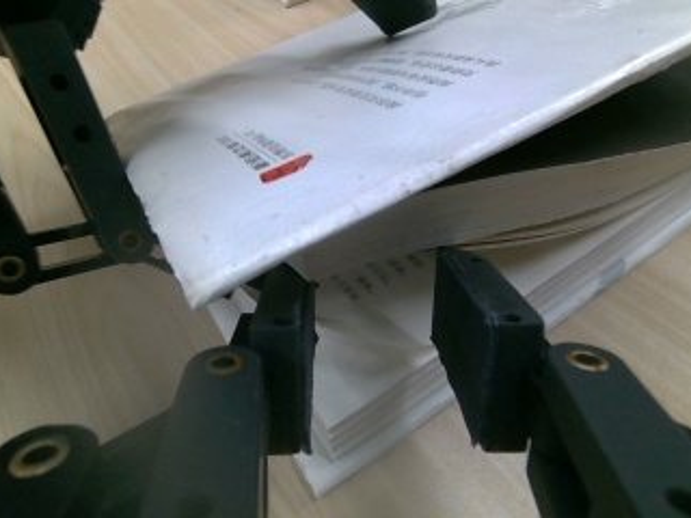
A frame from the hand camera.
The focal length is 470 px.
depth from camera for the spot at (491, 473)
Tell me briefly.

Depth: 134 mm.

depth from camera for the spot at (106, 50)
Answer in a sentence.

It's roughly 263 mm from the lens.

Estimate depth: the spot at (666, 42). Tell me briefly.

Around 82 mm.

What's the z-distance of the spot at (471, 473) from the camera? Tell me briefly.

Roughly 134 mm from the viewpoint.

